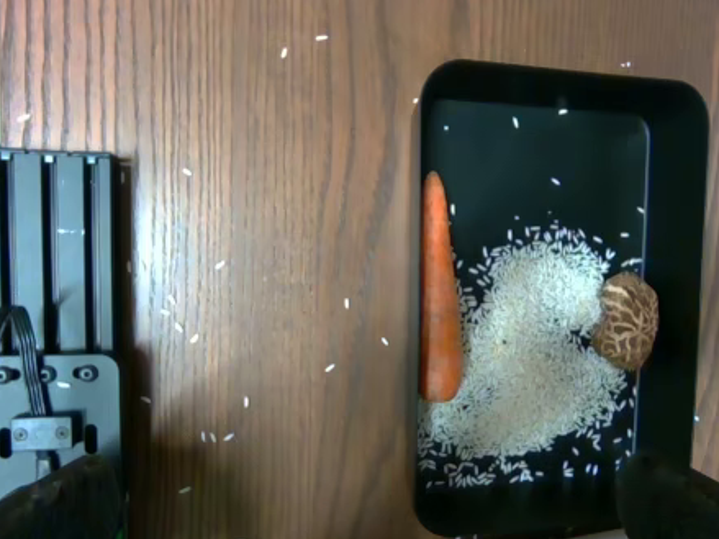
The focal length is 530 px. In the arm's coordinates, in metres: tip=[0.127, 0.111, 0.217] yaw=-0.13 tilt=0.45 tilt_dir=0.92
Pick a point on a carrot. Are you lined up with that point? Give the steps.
Carrot: at (439, 305)
Spot straight below the gripper: (279, 323)
Error right in the picture: about 0.089 m
Error up in the picture: about 0.013 m
Picture right, in the arm's axes = (cos(yaw), sin(yaw)) = (cos(-0.13), sin(-0.13)) = (0.992, -0.130)
Picture up, in the arm's axes = (-sin(yaw), cos(yaw)) = (0.130, 0.992)
Move = error right * picture right + error up * picture up = 0.089 * (0.992, -0.130) + 0.013 * (0.130, 0.992) = (0.090, 0.001) m
Goal = tip + move = (0.127, 0.111) + (0.090, 0.001) = (0.217, 0.112) m
Length of the move = sqrt(0.090^2 + 0.001^2) = 0.090 m
Lined up (within 0.02 m)? 0.090 >= 0.02, so no
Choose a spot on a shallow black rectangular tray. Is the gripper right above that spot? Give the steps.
Shallow black rectangular tray: at (621, 146)
Spot straight below the gripper: (279, 323)
Error right in the picture: about 0.223 m
Error up in the picture: about 0.115 m
Picture right, in the arm's axes = (cos(yaw), sin(yaw)) = (cos(-0.13), sin(-0.13)) = (0.992, -0.130)
Picture up, in the arm's axes = (-sin(yaw), cos(yaw)) = (0.130, 0.992)
Move = error right * picture right + error up * picture up = 0.223 * (0.992, -0.130) + 0.115 * (0.130, 0.992) = (0.236, 0.085) m
Goal = tip + move = (0.127, 0.111) + (0.236, 0.085) = (0.363, 0.196) m
Length of the move = sqrt(0.236^2 + 0.085^2) = 0.251 m
Lined up (within 0.02 m)? 0.251 >= 0.02, so no
